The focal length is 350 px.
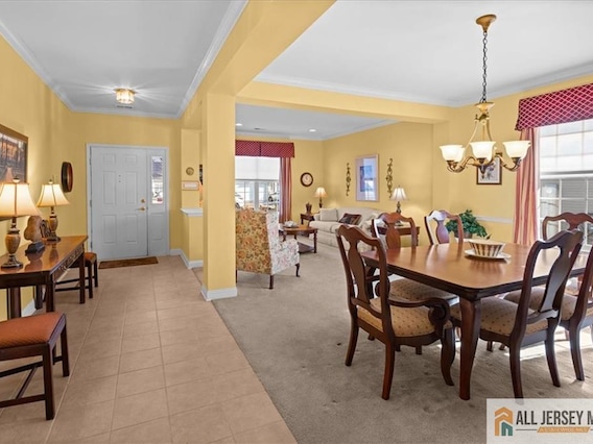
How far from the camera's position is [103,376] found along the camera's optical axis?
2360mm

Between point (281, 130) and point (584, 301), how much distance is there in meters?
6.89

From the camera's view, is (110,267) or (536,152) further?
(110,267)

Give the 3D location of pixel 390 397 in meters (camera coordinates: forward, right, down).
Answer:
(2.16, 0.57, 1.07)

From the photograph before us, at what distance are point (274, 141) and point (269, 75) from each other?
465cm

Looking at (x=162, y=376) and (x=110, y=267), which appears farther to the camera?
(x=110, y=267)

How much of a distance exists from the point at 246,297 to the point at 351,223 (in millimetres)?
3944

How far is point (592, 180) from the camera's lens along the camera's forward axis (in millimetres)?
4029

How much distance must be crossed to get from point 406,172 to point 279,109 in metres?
2.64

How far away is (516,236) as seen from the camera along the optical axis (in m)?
4.63

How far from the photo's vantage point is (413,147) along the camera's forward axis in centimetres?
646

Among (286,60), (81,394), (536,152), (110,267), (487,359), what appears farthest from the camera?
(110,267)

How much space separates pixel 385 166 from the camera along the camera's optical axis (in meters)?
7.23

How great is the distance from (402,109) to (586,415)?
13.2 feet

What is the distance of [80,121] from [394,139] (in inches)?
218

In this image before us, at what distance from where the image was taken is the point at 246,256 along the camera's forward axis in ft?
15.2

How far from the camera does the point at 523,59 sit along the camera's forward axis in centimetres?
373

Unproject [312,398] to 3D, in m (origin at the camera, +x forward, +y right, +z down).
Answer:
(2.15, 0.10, 1.07)

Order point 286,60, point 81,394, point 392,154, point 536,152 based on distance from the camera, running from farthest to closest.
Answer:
point 392,154
point 536,152
point 286,60
point 81,394

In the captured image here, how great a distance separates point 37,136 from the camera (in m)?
3.89

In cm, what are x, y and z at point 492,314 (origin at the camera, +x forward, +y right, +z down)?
(225, 123, 58)

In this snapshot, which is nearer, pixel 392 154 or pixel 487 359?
pixel 487 359

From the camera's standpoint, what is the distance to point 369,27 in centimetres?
300
